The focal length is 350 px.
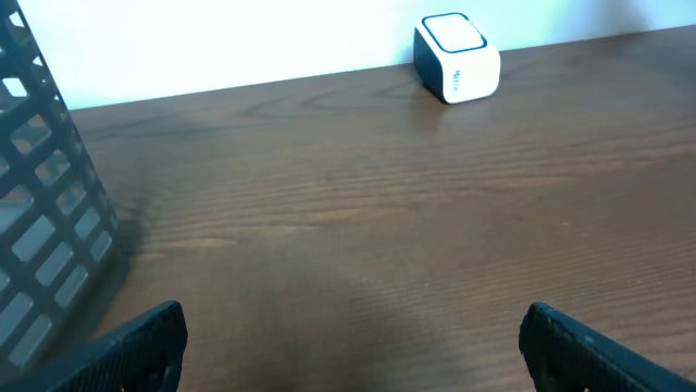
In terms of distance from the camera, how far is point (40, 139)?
0.687ft

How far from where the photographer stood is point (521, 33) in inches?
24.13

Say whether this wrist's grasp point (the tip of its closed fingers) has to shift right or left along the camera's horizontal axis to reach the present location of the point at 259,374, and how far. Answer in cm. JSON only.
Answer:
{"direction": "left", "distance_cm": 5.8}

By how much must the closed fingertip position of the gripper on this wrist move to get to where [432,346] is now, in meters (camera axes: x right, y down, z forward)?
(0.056, 0.067, 0.142)

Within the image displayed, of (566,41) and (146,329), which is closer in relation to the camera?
(146,329)

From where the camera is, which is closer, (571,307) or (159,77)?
(571,307)

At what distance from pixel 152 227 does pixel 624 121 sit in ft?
1.802

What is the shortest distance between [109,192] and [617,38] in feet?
2.749

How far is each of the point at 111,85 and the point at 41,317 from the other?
1.442 ft

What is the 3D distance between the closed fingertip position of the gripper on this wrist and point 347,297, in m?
0.179

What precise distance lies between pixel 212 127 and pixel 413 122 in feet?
0.878

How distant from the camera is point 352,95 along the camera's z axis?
52.3 cm

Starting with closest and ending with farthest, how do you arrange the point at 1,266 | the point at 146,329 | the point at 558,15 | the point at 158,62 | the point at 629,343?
the point at 146,329 → the point at 1,266 → the point at 629,343 → the point at 158,62 → the point at 558,15

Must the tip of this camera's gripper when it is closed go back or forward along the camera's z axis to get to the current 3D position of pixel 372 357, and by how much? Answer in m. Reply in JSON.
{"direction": "forward", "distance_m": 0.138}

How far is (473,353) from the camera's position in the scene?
9.11 inches

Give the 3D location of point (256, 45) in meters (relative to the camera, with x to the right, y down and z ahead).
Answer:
(-0.144, -0.233, 0.541)

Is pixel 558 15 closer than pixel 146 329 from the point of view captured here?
No

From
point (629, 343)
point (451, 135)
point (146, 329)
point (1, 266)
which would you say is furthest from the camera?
point (451, 135)

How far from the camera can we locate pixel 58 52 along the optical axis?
1.607 ft

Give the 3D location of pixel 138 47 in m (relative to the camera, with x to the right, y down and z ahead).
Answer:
(-0.307, -0.217, 0.508)

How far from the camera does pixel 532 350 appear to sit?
8.9 centimetres

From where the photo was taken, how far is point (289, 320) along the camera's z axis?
0.257 m

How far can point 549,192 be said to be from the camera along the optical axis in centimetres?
34.3

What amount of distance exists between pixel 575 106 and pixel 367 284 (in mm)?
390

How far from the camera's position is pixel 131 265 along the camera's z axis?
305 millimetres

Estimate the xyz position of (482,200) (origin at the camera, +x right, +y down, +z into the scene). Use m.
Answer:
(0.127, 0.004, 0.339)

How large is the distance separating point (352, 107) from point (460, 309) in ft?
1.064
